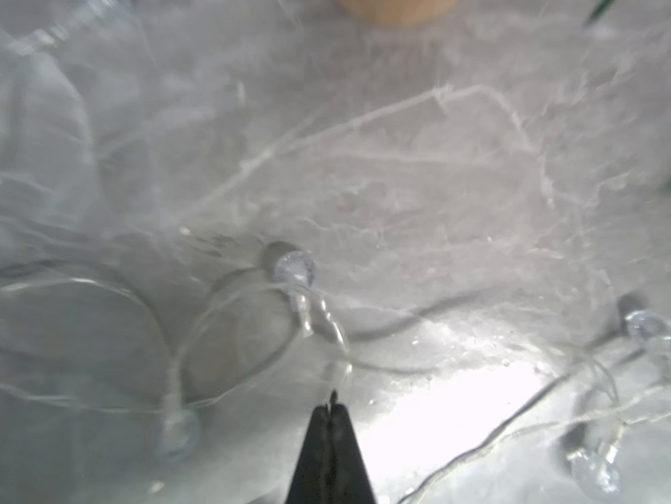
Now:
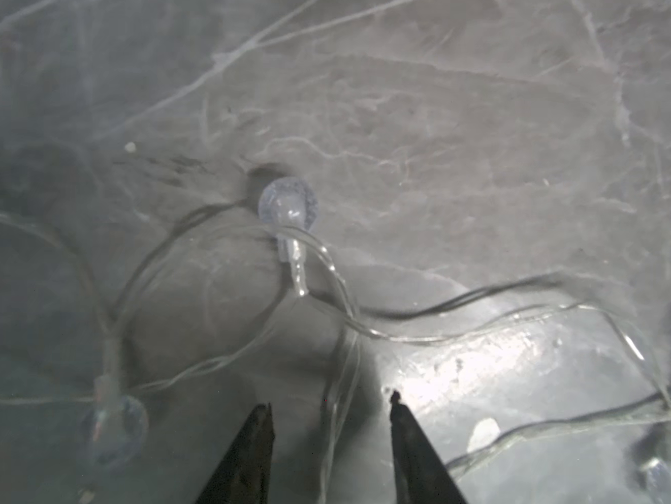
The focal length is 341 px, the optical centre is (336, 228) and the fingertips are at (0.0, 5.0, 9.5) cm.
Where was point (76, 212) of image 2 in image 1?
[149, 278]
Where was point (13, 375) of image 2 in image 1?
[107, 395]
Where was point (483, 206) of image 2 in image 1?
[441, 259]
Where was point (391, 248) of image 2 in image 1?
[373, 294]
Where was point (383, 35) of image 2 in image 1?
[360, 140]
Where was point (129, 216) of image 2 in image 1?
[185, 279]
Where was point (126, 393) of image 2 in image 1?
[184, 407]
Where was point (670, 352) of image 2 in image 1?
[598, 368]
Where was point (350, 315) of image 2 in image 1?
[344, 346]
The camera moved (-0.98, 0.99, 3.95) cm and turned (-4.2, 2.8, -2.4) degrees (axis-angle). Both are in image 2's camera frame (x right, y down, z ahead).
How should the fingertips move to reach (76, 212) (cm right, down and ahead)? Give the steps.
In image 1: (149, 278)
Lens distortion: small
Corrected for the turn = (149, 278) rotated by (4.2, -2.8, 2.4) degrees = (127, 245)
Disparity in x = 127 − 76 = 51 px
Pixels from centre = 127 − 336 = -209 px
Depth = (focal length × move right − pixels from centre × move ahead) ÷ disparity = (341 × (-0.98) − (-209) × 3.95) ÷ 51 = (-334.18 − (-825.55)) ÷ 51 = 491.37 ÷ 51 = 9.6 cm
Right of the camera = (x − centre x) × depth ÷ focal length = (76 − 336) × 9.6 ÷ 341 = -7.3 cm
Down from the camera = (y − centre y) × depth ÷ focal length = (212 − 228) × 9.6 ÷ 341 = -0.5 cm
Offset = (right, down, depth) − fingertips = (-7.3, -0.5, 9.6) − (0.0, 5.0, 9.5) = (-7.3, -5.5, 0.1) cm
Between the fingers? no
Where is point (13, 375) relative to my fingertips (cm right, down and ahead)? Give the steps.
In image 1: (107, 395)
Lens distortion: small
Corrected for the turn = (107, 395) rotated by (4.2, -2.8, 2.4) degrees = (83, 360)
Disparity in x = 83 − 13 = 70 px
Pixels from centre = 83 − 336 = -253 px
Depth = (focal length × move right − pixels from centre × move ahead) ÷ disparity = (341 × (-0.98) − (-253) × 3.95) ÷ 70 = (-334.18 − (-999.35)) ÷ 70 = 665.17 ÷ 70 = 9.5 cm
Right of the camera ≈ -9.0 cm
Down from the camera ≈ 3.8 cm
Offset = (right, down, depth) − fingertips = (-9.0, 3.8, 9.5) − (0.0, 5.0, 9.5) = (-9.0, -1.2, 0.0) cm
Between the fingers? no
